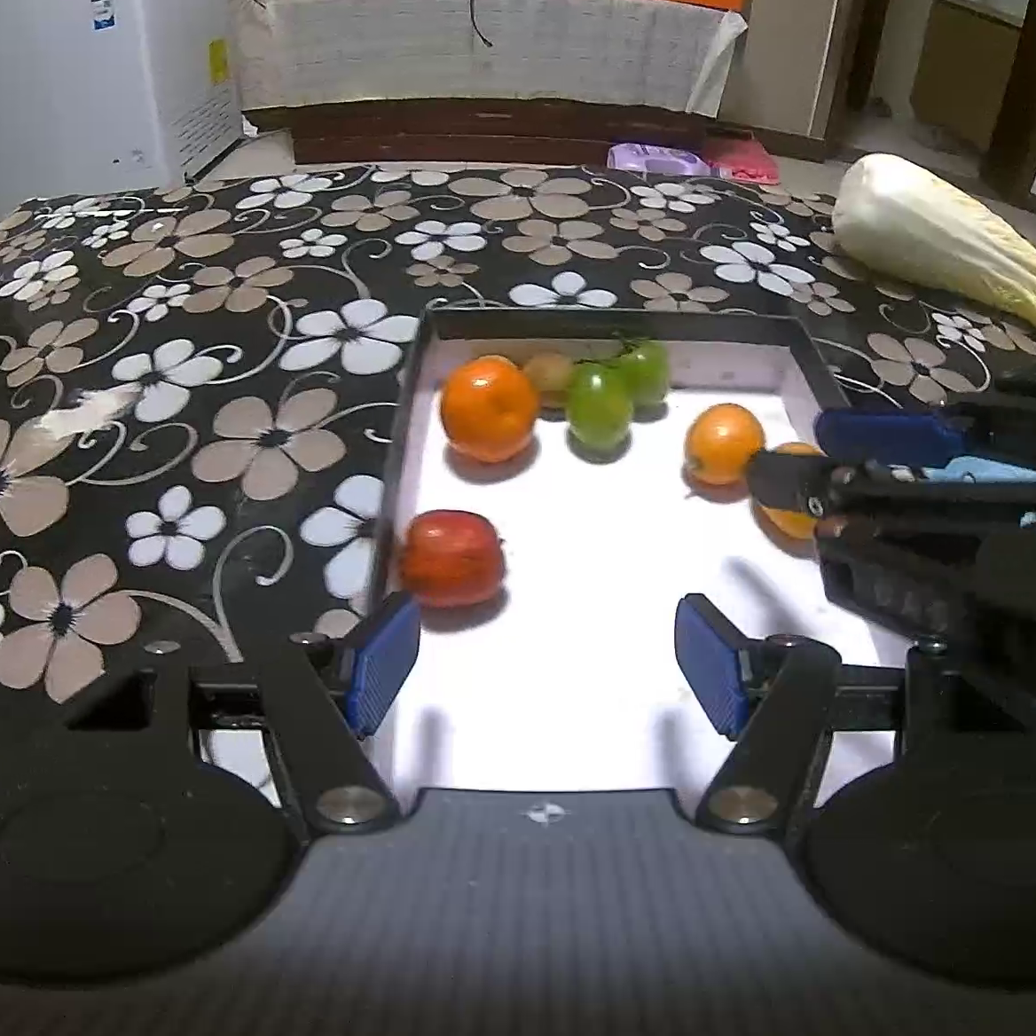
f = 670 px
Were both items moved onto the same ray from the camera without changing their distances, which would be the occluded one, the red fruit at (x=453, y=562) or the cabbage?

The cabbage.

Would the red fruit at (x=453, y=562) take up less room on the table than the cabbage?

Yes.

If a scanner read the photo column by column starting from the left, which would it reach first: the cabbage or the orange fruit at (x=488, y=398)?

The orange fruit.

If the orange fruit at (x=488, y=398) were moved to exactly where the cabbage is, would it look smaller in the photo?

Yes.

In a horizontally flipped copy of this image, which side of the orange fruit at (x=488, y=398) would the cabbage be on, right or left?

Left.

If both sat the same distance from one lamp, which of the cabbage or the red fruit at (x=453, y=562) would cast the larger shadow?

The cabbage.

